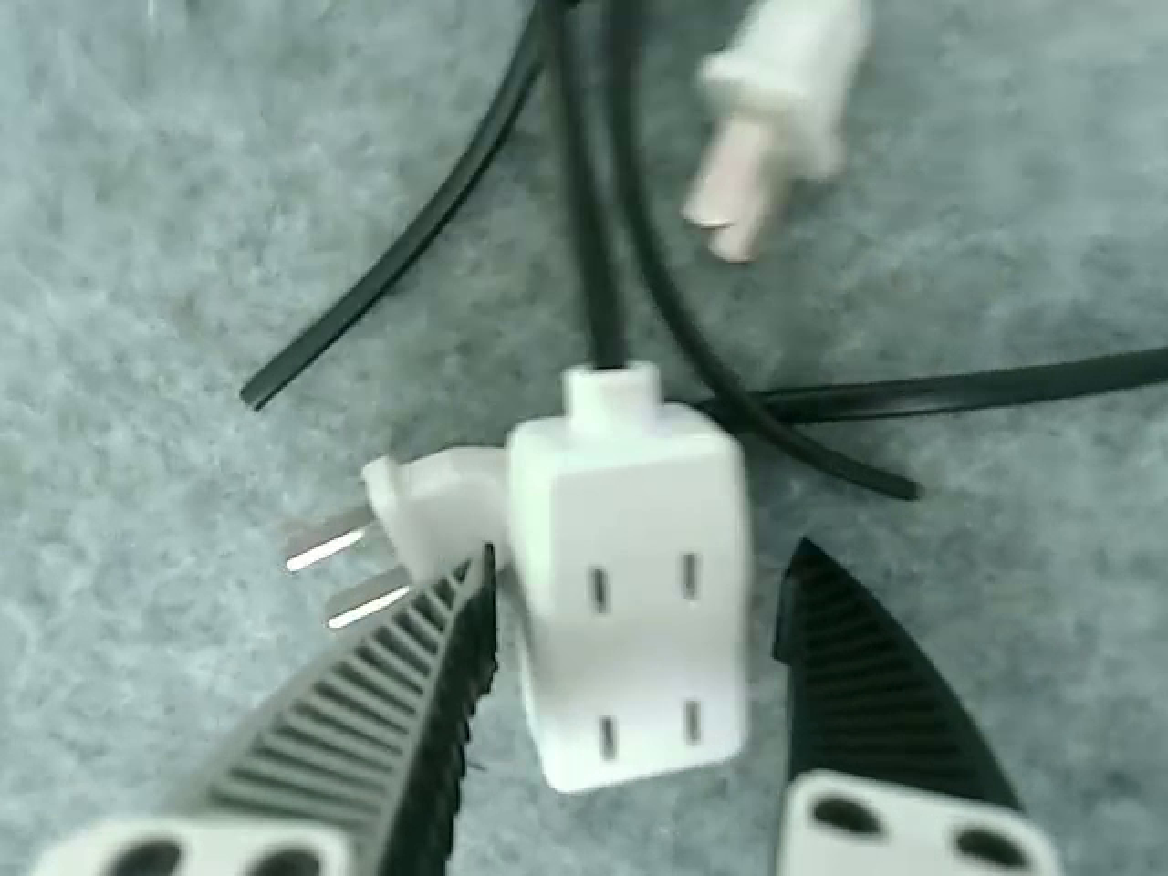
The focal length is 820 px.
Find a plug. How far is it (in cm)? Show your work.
Location: (630, 524)
Endpoints: (616, 369), (649, 776)
Size in the image = sqrt((649 - 616)^2 + (776 - 369)^2) = 408 px
True size ≈ 5.5 cm
Depth = focal length * true size / size in the image = 820 * 5.5 / 408 = 11.1 cm
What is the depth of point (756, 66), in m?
0.100
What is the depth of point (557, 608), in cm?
10.4
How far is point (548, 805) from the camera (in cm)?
13.8
